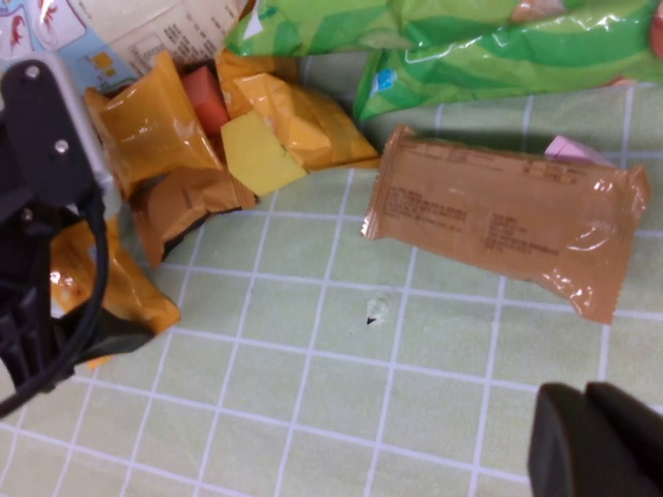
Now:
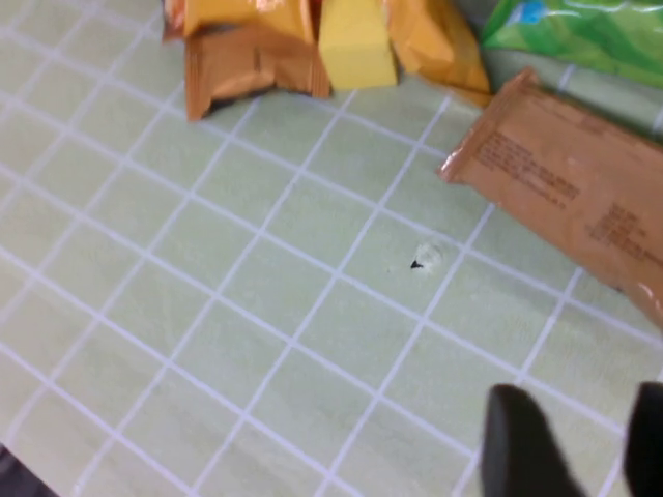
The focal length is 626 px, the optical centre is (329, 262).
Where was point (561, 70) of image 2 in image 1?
[433, 113]
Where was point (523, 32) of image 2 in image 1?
[386, 97]
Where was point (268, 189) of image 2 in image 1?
[233, 301]
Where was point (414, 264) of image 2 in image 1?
[369, 320]
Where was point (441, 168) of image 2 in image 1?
[363, 230]
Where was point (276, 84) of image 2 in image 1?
[209, 211]
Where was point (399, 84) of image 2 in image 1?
[308, 173]
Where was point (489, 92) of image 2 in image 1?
[376, 156]
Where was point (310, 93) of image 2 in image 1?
[240, 207]
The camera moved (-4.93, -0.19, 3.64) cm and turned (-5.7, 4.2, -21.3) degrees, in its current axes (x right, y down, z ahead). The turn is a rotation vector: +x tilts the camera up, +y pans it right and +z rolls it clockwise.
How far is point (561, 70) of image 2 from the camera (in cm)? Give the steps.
Same point in image 1: (433, 113)
Lens distortion: small
Without the rotation = (433, 113) rotated by (5.7, -4.2, 21.3) degrees = (448, 90)
Parallax in x = 448 − 561 = -113 px
Pixels from centre = 448 − 329 = 119 px
Depth = (focal length × move right − pixels from centre × move ahead) / parallax = (626 × (-4.93) − 119 × 3.64) / (-113) = (-3086.18 − 433.16) / (-113) = -3519.34 / (-113) = 31.1 cm
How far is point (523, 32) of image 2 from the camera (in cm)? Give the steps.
Same point in image 1: (386, 97)
Lens distortion: small
Without the rotation = (386, 97) rotated by (5.7, -4.2, 21.3) degrees = (411, 56)
Parallax in x = 411 − 523 = -112 px
Pixels from centre = 411 − 329 = 82 px
Depth = (focal length × move right − pixels from centre × move ahead) / parallax = (626 × (-4.93) − 82 × 3.64) / (-112) = (-3086.18 − 298.48) / (-112) = -3384.66 / (-112) = 30.2 cm
